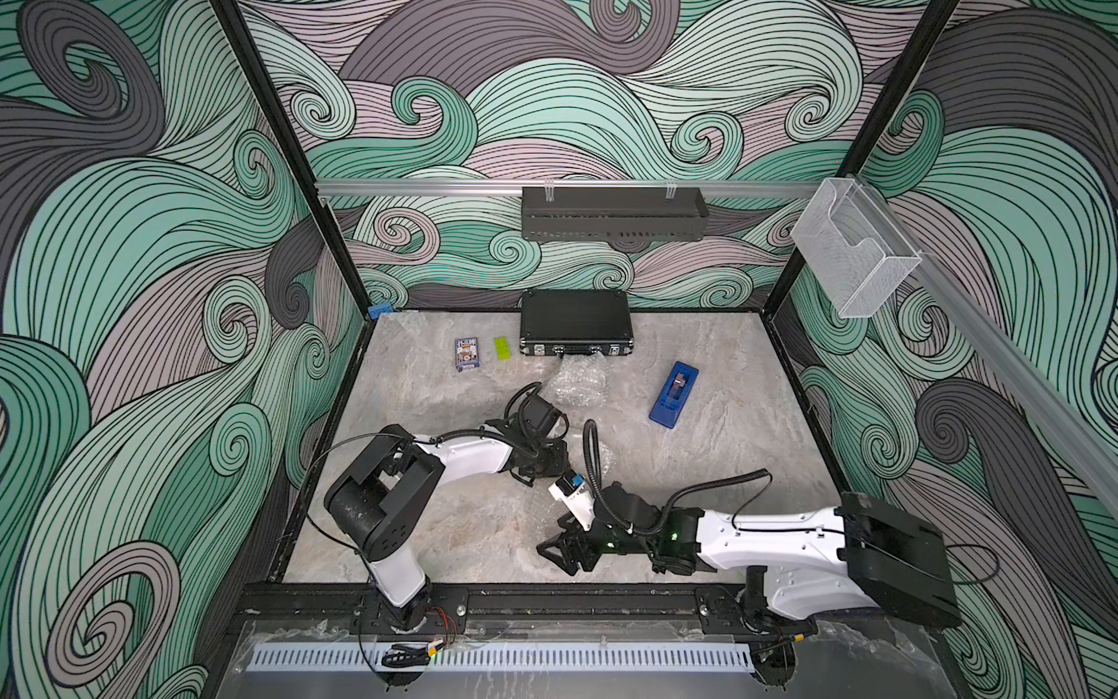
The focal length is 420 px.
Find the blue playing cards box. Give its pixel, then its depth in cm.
(466, 350), 112.0 cm
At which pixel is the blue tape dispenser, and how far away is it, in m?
(678, 386), 0.998 m
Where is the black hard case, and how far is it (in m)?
(562, 322), 1.146 m
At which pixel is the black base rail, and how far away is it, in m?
(271, 610), 0.764 m
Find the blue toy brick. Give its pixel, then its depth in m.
(375, 311), 1.246 m
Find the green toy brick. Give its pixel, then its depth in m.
(503, 347), 1.139 m
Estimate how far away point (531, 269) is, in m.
1.18
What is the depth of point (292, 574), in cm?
79.3
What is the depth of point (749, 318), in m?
1.22
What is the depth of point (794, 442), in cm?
96.9
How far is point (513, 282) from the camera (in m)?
1.21
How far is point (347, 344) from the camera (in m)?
1.18
